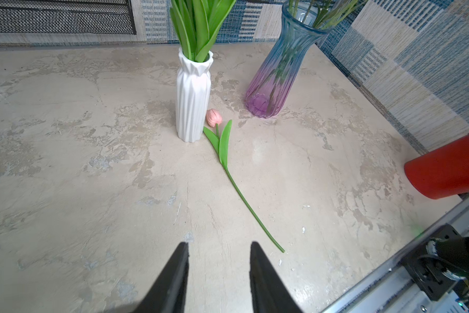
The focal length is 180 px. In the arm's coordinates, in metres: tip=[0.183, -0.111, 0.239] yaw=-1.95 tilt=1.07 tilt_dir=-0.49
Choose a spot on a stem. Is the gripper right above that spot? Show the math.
Stem: pixel (229, 176)
Going straight down, the gripper lands at: (193, 267)
Offset right in the image ≈ 0.063 m
Offset up in the image ≈ 0.153 m
Image right, in the arm's axes = (cos(yaw), sin(yaw)) = (cos(-1.95), sin(-1.95)) = (-0.370, -0.929)
Image up, in the arm's axes = (-sin(yaw), cos(yaw)) = (0.929, -0.370)
Move = offset right × image right + offset up × image up = 0.063 × (-0.370, -0.929) + 0.153 × (0.929, -0.370) = (0.119, -0.115) m
New position = tip + move = (0.183, -0.111) + (0.119, -0.115) = (0.302, -0.226) m
Length of the move = √(0.119² + (-0.115)²) = 0.165 m
Lined up (within 0.02 m)? 0.165 ≥ 0.02, so no
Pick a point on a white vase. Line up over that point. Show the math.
White vase: pixel (193, 74)
Going straight down, the gripper lands at: (193, 267)
Offset right in the image ≈ -0.030 m
Offset up in the image ≈ 0.226 m
Image right, in the arm's axes = (cos(yaw), sin(yaw)) = (cos(-1.95), sin(-1.95)) = (-0.370, -0.929)
Image up, in the arm's axes = (-sin(yaw), cos(yaw)) = (0.929, -0.370)
Move = offset right × image right + offset up × image up = -0.030 × (-0.370, -0.929) + 0.226 × (0.929, -0.370) = (0.221, -0.056) m
New position = tip + move = (0.183, -0.111) + (0.221, -0.056) = (0.404, -0.167) m
Length of the move = √(0.221² + (-0.056)²) = 0.228 m
Lined up before moving (within 0.02 m)? 0.228 ≥ 0.02, so no
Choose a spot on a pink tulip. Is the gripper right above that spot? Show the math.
Pink tulip: pixel (214, 119)
Going straight down, the gripper lands at: (193, 267)
Offset right in the image ≈ 0.024 m
Offset up in the image ≈ 0.284 m
Image right, in the arm's axes = (cos(yaw), sin(yaw)) = (cos(-1.95), sin(-1.95)) = (-0.370, -0.929)
Image up, in the arm's axes = (-sin(yaw), cos(yaw)) = (0.929, -0.370)
Move = offset right × image right + offset up × image up = 0.024 × (-0.370, -0.929) + 0.284 × (0.929, -0.370) = (0.255, -0.127) m
New position = tip + move = (0.183, -0.111) + (0.255, -0.127) = (0.438, -0.238) m
Length of the move = √(0.255² + (-0.127)²) = 0.285 m
Lined up (within 0.02 m)? 0.285 ≥ 0.02, so no
